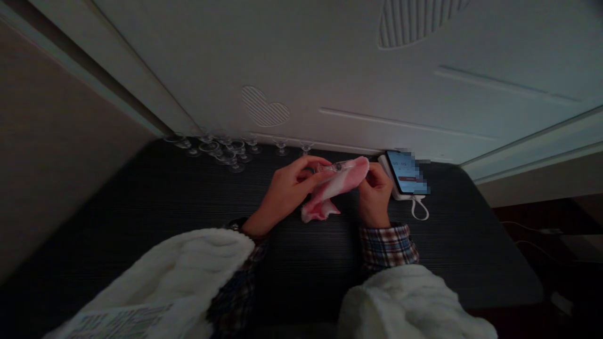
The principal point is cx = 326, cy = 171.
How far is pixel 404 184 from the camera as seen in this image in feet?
1.04

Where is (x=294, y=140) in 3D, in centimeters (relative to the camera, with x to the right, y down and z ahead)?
(-6.7, -8.5, 31.0)

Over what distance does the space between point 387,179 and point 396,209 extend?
15.3 centimetres

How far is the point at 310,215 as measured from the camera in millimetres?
237

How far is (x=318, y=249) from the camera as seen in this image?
282 millimetres

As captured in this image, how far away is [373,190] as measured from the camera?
8.62 inches

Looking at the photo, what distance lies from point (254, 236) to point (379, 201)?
0.576 ft

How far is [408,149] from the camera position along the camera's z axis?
0.36 m

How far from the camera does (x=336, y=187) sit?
221mm

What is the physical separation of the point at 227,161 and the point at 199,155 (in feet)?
0.30

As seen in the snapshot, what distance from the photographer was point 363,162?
21.6 centimetres

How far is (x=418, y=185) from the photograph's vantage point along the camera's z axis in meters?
0.32

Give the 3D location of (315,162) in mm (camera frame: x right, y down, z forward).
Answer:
(-15, -16, 214)

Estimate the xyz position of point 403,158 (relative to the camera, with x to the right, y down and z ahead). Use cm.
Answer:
(18.5, -3.8, 35.8)

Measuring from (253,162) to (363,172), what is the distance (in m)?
0.24

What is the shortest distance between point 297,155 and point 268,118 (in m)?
0.12

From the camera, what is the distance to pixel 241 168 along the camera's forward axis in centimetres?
30.7
